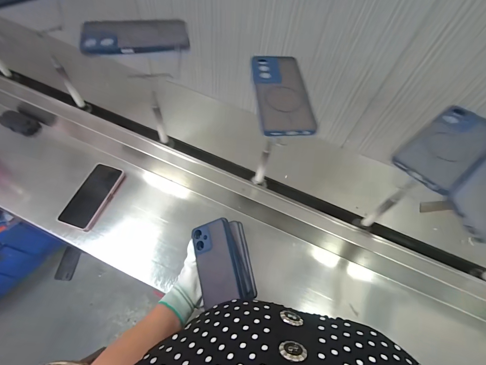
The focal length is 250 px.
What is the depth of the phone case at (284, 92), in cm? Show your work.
Edge pixels: (278, 56), (290, 136)
True span ≈ 12.1 cm
Span in the image = sqrt((290 - 278)^2 + (136 - 56)^2) = 81 px
Depth = focal length * true span / span in the image = 250 * 12.1 / 81 = 37.3 cm
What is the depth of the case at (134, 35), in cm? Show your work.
Edge pixels: (79, 38), (188, 36)
True span ≈ 17.7 cm
Span in the image = sqrt((188 - 79)^2 + (38 - 36)^2) = 109 px
Depth = focal length * true span / span in the image = 250 * 17.7 / 109 = 40.6 cm
